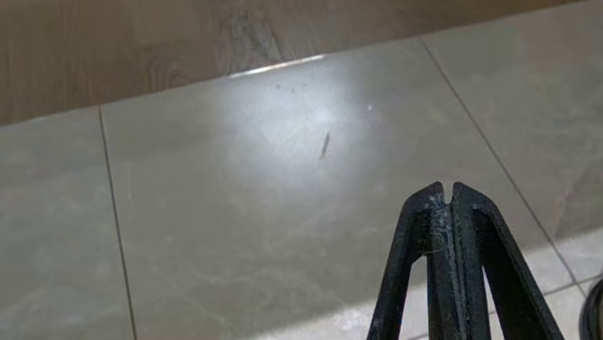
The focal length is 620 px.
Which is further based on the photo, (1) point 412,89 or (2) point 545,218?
(1) point 412,89

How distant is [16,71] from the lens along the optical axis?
127.4cm

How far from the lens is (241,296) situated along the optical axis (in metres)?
0.889

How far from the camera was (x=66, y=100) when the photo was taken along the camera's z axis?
3.960ft

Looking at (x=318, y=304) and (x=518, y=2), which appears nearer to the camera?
(x=318, y=304)

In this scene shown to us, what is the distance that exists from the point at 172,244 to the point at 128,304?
0.362 feet

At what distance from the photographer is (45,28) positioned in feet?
4.489

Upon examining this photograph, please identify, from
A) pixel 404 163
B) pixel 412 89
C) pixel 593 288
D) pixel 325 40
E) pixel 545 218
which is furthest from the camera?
pixel 325 40

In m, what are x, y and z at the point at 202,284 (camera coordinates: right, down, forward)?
(-0.138, 0.164, 0.909)

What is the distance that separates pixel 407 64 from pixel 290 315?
0.580 metres

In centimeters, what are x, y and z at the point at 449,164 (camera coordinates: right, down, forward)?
(24.8, -0.9, 103.3)

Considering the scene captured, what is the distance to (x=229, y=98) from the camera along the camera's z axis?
117.9cm

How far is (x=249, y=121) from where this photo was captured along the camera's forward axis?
1.136 metres

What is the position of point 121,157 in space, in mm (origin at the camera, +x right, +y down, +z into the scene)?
(-291, -17, 1094)

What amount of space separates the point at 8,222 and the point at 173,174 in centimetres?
25.0

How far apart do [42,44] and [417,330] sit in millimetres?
971

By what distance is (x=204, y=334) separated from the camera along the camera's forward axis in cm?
85.2

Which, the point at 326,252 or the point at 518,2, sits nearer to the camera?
the point at 326,252

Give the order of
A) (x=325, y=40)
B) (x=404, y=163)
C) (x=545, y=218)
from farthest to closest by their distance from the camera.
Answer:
(x=325, y=40) → (x=404, y=163) → (x=545, y=218)

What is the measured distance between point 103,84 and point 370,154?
20.42 inches

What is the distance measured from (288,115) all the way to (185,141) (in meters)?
0.182

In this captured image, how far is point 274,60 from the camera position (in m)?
1.250

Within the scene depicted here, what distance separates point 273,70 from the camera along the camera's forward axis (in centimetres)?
122.9
